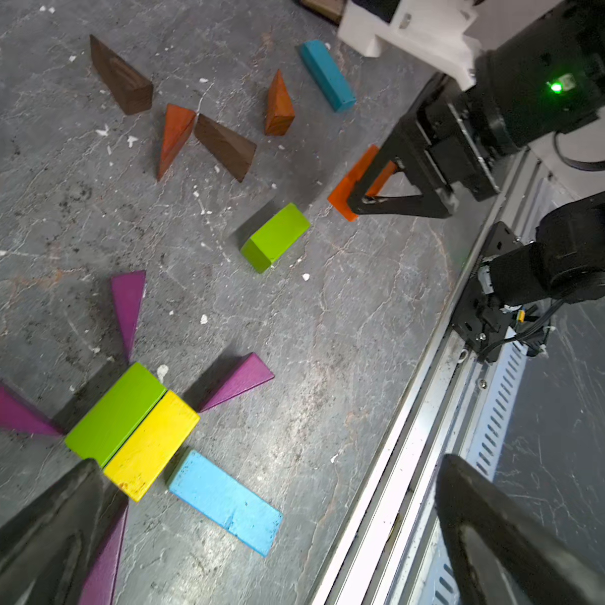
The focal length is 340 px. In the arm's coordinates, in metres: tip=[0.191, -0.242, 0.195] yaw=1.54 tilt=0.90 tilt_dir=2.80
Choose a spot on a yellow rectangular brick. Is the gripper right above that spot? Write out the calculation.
Yellow rectangular brick: at (153, 444)
Going straight down, the gripper lands at: (182, 449)
Error right in the picture ≈ -0.022 m
Error up in the picture ≈ 0.003 m
Picture right, in the arm's axes = (cos(yaw), sin(yaw)) = (cos(1.54), sin(1.54)) = (0.031, 1.000)
Picture up, in the arm's axes = (-sin(yaw), cos(yaw)) = (-1.000, 0.031)
Move = error right × picture right + error up × picture up = -0.022 × (0.031, 1.000) + 0.003 × (-1.000, 0.031) = (-0.004, -0.022) m
Goal = tip + move = (0.191, -0.242) + (-0.004, -0.022) = (0.187, -0.264) m
Length of the move = √((-0.004)² + (-0.022)²) = 0.022 m
Lined up (within 0.02 m)? 0.022 ≥ 0.02, so no
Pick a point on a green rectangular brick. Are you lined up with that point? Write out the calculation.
Green rectangular brick: at (117, 414)
Going straight down, the gripper lands at: (182, 449)
Error right in the picture ≈ -0.046 m
Error up in the picture ≈ 0.021 m
Picture right, in the arm's axes = (cos(yaw), sin(yaw)) = (cos(1.54), sin(1.54)) = (0.031, 1.000)
Picture up, in the arm's axes = (-sin(yaw), cos(yaw)) = (-1.000, 0.031)
Move = error right × picture right + error up × picture up = -0.046 × (0.031, 1.000) + 0.021 × (-1.000, 0.031) = (-0.022, -0.045) m
Goal = tip + move = (0.191, -0.242) + (-0.022, -0.045) = (0.169, -0.287) m
Length of the move = √((-0.022)² + (-0.045)²) = 0.050 m
Lined up (within 0.02 m)? 0.050 ≥ 0.02, so no
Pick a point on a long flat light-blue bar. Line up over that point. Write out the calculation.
Long flat light-blue bar: at (226, 500)
Going straight down, the gripper lands at: (182, 449)
Error right in the picture ≈ 0.033 m
Error up in the picture ≈ -0.032 m
Picture right, in the arm's axes = (cos(yaw), sin(yaw)) = (cos(1.54), sin(1.54)) = (0.031, 1.000)
Picture up, in the arm's axes = (-sin(yaw), cos(yaw)) = (-1.000, 0.031)
Move = error right × picture right + error up × picture up = 0.033 × (0.031, 1.000) + (-0.032) × (-1.000, 0.031) = (0.033, 0.032) m
Goal = tip + move = (0.191, -0.242) + (0.033, 0.032) = (0.224, -0.210) m
Length of the move = √(0.033² + 0.032²) = 0.046 m
Lined up before moving (within 0.02 m)? 0.046 ≥ 0.02, so no
